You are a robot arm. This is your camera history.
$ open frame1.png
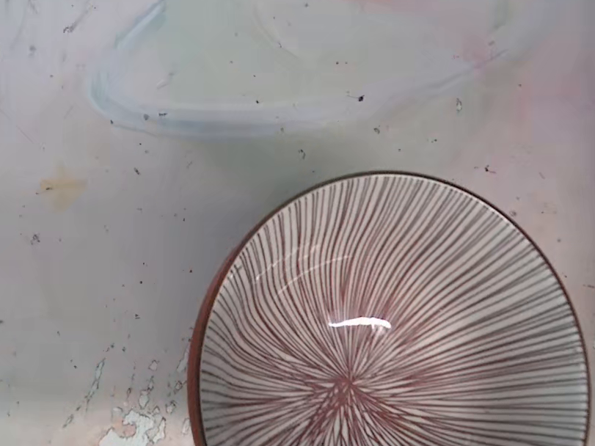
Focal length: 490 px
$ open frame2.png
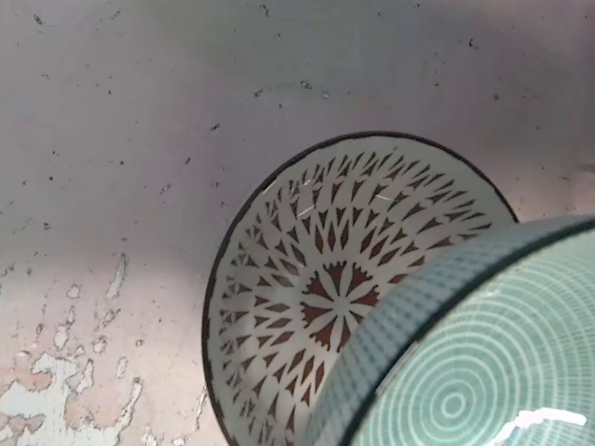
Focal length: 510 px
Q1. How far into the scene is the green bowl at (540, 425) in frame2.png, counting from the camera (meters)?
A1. 0.137

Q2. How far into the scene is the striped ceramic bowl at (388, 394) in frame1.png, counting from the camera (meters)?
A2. 0.180

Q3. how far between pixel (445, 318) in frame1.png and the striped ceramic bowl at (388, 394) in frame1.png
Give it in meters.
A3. 0.033

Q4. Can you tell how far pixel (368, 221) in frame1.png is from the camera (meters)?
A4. 0.163

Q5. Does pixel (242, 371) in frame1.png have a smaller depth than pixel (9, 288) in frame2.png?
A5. yes

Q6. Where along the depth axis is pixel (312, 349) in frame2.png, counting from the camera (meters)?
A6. 0.197

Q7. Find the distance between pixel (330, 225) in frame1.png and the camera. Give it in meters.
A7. 0.160

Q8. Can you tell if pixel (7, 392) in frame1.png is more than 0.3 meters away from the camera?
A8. no

